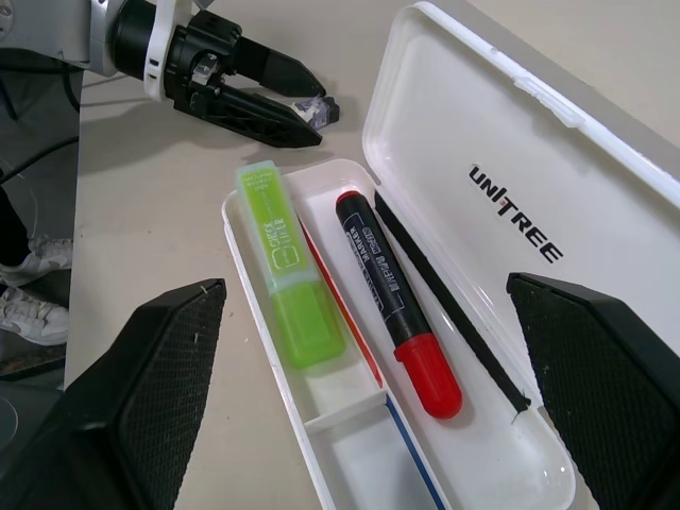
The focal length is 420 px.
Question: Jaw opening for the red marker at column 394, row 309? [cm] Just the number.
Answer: 1.8

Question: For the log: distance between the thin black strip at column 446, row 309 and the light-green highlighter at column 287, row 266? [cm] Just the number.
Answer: 8.1

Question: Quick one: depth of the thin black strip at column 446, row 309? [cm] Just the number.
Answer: 20.3

